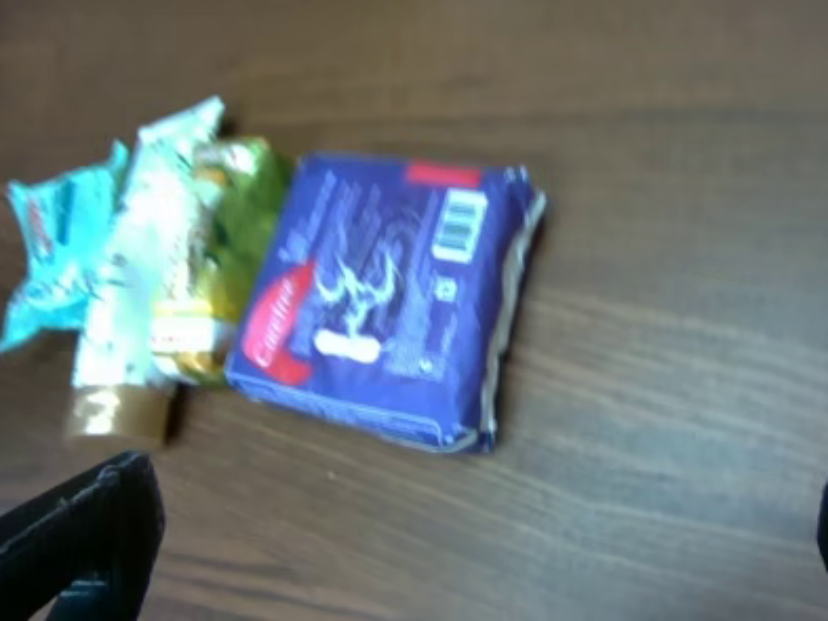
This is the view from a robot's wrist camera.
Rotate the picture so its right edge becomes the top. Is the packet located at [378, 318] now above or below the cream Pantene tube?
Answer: above
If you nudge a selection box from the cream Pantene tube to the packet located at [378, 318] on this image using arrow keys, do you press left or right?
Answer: right
